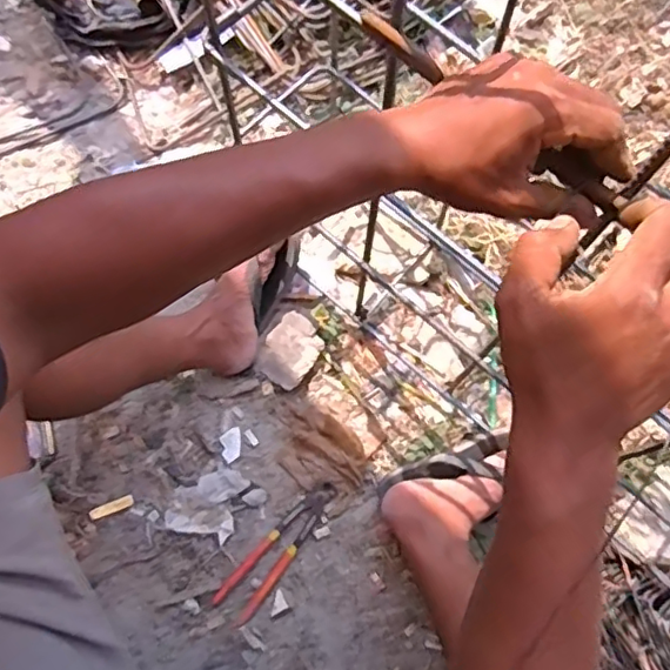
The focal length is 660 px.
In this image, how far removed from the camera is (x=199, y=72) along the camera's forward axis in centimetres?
109.4

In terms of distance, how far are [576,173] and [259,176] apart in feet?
0.650

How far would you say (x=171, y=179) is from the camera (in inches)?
14.15

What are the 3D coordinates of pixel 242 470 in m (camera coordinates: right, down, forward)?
(-0.131, 0.193, 0.948)

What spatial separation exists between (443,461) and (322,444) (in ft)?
0.571

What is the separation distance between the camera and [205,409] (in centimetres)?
96.8

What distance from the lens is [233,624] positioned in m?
0.890

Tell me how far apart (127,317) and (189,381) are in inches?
24.21

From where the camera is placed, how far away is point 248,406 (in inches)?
38.35

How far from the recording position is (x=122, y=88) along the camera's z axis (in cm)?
108.7

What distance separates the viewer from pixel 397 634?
2.934ft

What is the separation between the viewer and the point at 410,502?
0.853m

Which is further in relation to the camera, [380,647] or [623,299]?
[380,647]

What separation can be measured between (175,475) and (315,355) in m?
0.258

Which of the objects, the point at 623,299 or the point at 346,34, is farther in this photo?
the point at 346,34

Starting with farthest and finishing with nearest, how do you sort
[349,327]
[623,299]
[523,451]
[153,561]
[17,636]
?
[349,327], [153,561], [17,636], [523,451], [623,299]

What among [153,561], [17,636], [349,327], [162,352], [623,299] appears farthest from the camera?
[349,327]

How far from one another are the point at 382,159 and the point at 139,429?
695mm

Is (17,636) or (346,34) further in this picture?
(346,34)

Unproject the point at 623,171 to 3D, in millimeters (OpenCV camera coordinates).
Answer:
(168, -95, 380)

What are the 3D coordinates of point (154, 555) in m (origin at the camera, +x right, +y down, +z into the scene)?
(-0.242, 0.296, 0.900)

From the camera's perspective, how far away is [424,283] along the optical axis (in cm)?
101.9

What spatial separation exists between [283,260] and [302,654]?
1.743 ft
